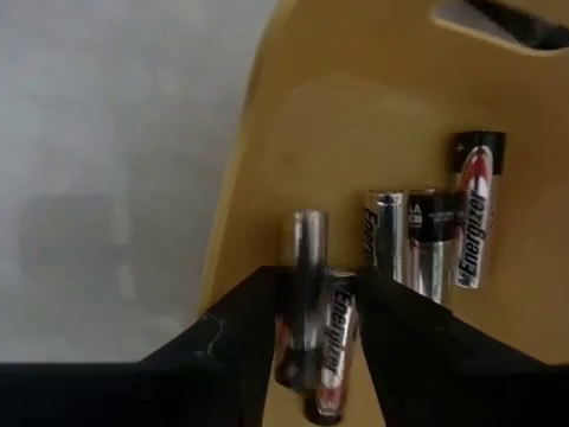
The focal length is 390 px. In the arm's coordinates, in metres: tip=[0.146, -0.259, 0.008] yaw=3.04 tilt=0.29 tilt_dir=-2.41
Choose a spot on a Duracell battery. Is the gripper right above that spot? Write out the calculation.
Duracell battery: at (304, 233)
Spot straight below the gripper: (314, 281)
Offset right in the image ~ -0.007 m
Offset up in the image ~ 0.016 m
Image right, in the arm's axes = (cos(yaw), sin(yaw)) = (cos(3.04), sin(3.04)) = (-0.995, 0.101)
Image up, in the arm's axes = (-sin(yaw), cos(yaw)) = (-0.101, -0.995)
Move = offset right * image right + offset up * image up = -0.007 * (-0.995, 0.101) + 0.016 * (-0.101, -0.995) = (0.005, -0.017) m
Goal = tip + move = (0.146, -0.259) + (0.005, -0.017) = (0.151, -0.276) m
Distance to move = sqrt(0.005**2 + (-0.017)**2) = 0.018 m
Lined up (within 0.02 m)? 0.018 < 0.02, so yes
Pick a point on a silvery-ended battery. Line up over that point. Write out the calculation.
Silvery-ended battery: at (478, 146)
Spot straight below the gripper: (314, 281)
Offset right in the image ~ 0.050 m
Offset up in the image ~ 0.038 m
Image right, in the arm's axes = (cos(yaw), sin(yaw)) = (cos(3.04), sin(3.04)) = (-0.995, 0.101)
Image up, in the arm's axes = (-sin(yaw), cos(yaw)) = (-0.101, -0.995)
Move = offset right * image right + offset up * image up = 0.050 * (-0.995, 0.101) + 0.038 * (-0.101, -0.995) = (-0.054, -0.033) m
Goal = tip + move = (0.146, -0.259) + (-0.054, -0.033) = (0.092, -0.292) m
Distance to move = sqrt((-0.054)**2 + (-0.033)**2) = 0.063 m
Lined up before the move (within 0.02 m)? 0.063 >= 0.02, so no
